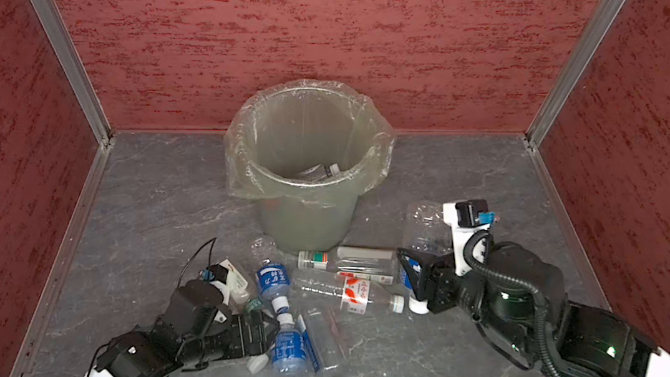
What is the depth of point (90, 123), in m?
1.215
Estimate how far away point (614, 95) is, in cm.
97.2
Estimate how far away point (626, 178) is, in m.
0.931
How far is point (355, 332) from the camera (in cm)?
90.0
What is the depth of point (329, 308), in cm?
92.1
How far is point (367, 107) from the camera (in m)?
0.883
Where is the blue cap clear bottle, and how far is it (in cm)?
(324, 331), 86.7 cm
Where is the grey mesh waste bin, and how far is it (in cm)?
(307, 151), 100.8 cm
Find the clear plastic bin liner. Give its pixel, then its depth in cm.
(291, 143), 102.3 cm
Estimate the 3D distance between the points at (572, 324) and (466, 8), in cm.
72.0
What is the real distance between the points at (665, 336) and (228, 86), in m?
1.053
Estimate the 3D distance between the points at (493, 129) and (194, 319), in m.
0.995
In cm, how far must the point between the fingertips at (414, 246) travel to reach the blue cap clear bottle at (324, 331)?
30.6
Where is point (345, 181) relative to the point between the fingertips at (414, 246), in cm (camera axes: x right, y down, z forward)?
-8.9, -9.4, 11.6
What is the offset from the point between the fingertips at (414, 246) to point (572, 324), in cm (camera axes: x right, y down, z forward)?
12.4, 5.6, -18.2
